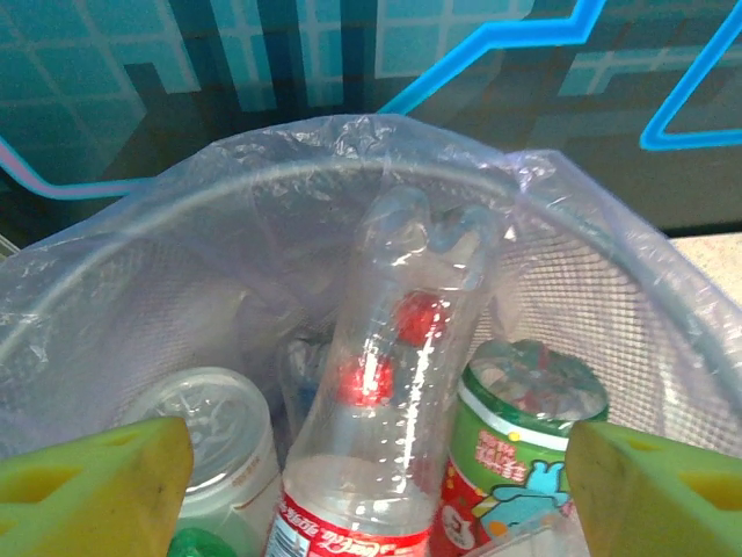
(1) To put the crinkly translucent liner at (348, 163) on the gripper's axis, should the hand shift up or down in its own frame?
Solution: up
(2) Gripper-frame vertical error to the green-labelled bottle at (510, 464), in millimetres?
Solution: 73 down
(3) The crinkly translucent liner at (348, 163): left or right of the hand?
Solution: left
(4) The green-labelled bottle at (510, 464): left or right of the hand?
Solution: right
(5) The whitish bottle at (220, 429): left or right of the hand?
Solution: left
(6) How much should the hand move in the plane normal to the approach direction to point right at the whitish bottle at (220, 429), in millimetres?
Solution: 68 left; 76 down
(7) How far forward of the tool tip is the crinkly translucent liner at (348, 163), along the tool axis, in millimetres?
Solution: 113
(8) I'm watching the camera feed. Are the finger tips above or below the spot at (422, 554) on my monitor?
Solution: above
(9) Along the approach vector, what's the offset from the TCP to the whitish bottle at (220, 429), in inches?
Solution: 3.0
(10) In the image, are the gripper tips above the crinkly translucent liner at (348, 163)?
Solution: no
